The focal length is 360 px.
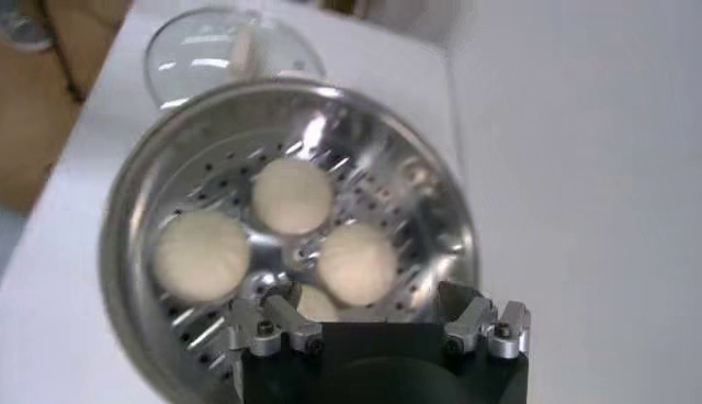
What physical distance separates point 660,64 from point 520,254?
0.27 m

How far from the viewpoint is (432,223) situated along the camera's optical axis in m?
0.35

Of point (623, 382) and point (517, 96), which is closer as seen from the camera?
point (623, 382)

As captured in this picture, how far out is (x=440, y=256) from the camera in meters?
0.34

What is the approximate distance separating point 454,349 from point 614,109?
0.40 meters

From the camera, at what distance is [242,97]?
12.93 inches

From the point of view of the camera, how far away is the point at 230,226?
1.057ft

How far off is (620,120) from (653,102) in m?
0.03

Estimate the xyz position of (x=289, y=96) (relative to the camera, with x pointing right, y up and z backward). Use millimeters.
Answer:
(-63, 109, -350)

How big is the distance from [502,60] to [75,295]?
69.8 centimetres

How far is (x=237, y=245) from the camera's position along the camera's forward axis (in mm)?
318

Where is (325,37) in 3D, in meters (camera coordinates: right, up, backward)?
(-0.051, 0.303, -0.640)

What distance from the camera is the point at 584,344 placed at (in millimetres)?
403

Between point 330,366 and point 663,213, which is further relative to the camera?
point 663,213

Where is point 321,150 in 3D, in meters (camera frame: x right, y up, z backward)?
(-0.034, 0.061, -0.384)

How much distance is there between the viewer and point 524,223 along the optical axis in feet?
1.70

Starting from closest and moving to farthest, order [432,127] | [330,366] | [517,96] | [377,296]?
[330,366] < [377,296] < [517,96] < [432,127]

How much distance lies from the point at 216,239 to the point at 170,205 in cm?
5.4

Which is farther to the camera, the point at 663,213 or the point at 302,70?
the point at 302,70

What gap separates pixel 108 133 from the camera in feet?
1.58

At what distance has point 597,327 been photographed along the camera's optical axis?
0.39 meters

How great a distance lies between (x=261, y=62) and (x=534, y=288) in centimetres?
53.0

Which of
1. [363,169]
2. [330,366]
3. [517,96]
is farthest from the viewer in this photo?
[517,96]
